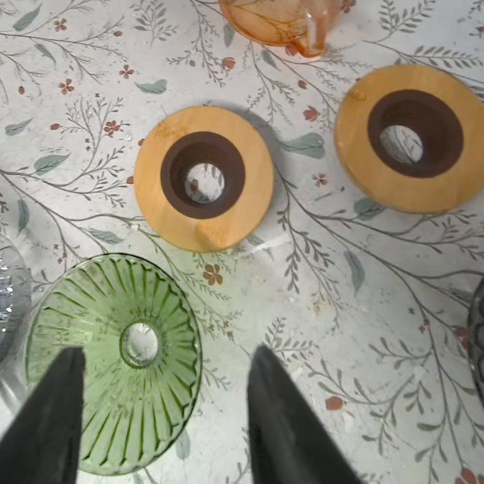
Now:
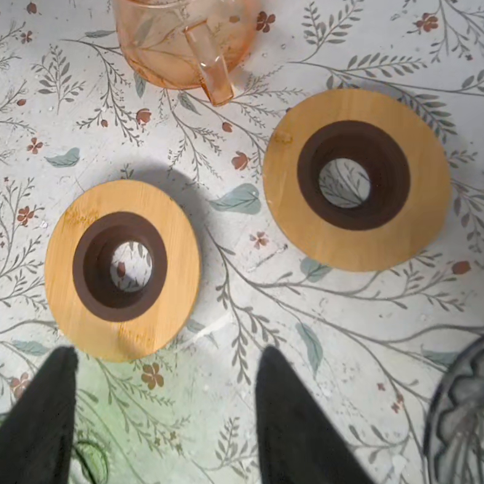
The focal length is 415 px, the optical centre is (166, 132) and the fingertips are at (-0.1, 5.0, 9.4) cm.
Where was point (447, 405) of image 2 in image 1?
[479, 319]
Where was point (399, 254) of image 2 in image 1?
[448, 202]
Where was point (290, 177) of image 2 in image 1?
[360, 127]
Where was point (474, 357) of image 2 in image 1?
out of view
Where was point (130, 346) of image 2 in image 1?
[206, 239]
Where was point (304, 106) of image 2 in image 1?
[378, 74]
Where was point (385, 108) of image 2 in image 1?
[449, 86]
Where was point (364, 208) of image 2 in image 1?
[419, 164]
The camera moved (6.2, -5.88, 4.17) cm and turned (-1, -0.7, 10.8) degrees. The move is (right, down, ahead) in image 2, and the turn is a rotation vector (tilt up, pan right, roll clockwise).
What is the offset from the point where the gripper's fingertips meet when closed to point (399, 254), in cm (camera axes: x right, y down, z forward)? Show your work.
Match in image 1: (448, 202)
Lens distortion: small
Without the rotation = (448, 202) rotated by (1, 0.7, -10.8) degrees = (463, 140)
Parallax in y = 140 − 254 = -114 px
Pixels from centre = 140 − 132 = 8 px
Depth = (focal length × move down − pixels from centre × move ahead) ÷ parallax = (415 × (-5.88) − 8 × 4.17) ÷ (-114) = (-2440.2 − 33.36) ÷ (-114) = -2473.56 ÷ (-114) = 21.7 cm
Right of the camera ≈ 12.2 cm
Down from the camera ≈ 6.0 cm
From the fingertips = (right, down, depth) − fingertips = (12.2, 6.0, 21.7) − (-0.1, 5.0, 9.4) = (12.3, 1.0, 12.3) cm
Between the fingers? no
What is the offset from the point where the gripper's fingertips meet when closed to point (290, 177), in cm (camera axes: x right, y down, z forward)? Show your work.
Match in image 1: (360, 127)
Lens distortion: small
Without the rotation = (360, 127) rotated by (1, 0.7, -10.8) degrees = (361, 83)
Parallax in y = 83 − 177 = -94 px
Pixels from centre = 83 − 132 = -49 px
Depth = (focal length × move down − pixels from centre × move ahead) ÷ parallax = (415 × (-5.88) − (-49) × 4.17) ÷ (-94) = (-2440.2 − (-204.33)) ÷ (-94) = -2235.87 ÷ (-94) = 23.8 cm
Right of the camera ≈ 7.1 cm
Down from the camera ≈ 2.4 cm
From the fingertips = (right, down, depth) − fingertips = (7.1, 2.4, 23.8) − (-0.1, 5.0, 9.4) = (7.2, -2.6, 14.4) cm
Between the fingers? no
